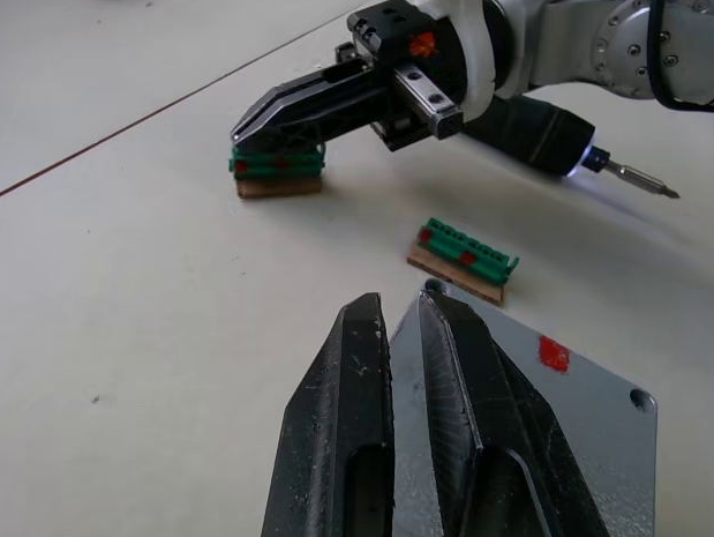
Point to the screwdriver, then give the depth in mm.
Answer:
(541, 133), 285 mm

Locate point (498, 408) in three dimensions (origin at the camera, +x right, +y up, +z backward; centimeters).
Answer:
(2.0, -2.0, -6.3)

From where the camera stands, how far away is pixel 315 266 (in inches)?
8.33

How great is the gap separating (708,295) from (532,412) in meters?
0.266

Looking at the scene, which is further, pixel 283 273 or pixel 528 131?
pixel 528 131

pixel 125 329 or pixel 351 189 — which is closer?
pixel 125 329

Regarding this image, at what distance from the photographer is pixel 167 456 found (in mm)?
145

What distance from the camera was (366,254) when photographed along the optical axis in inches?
8.81

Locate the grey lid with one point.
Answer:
(565, 423)

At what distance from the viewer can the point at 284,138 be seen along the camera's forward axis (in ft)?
0.716

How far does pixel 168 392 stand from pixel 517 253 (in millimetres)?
186

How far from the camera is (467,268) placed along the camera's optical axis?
0.224 metres

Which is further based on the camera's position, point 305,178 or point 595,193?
point 595,193

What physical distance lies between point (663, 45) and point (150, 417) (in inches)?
10.27

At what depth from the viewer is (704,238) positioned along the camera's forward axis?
30.1 cm

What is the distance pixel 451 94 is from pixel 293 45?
177 mm

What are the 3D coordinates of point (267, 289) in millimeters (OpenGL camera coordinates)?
(-39, -9, -197)

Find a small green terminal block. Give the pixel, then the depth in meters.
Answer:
(278, 170), 0.229 meters

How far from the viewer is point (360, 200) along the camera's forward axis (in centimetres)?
24.7

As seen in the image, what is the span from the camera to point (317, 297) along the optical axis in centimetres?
20.1
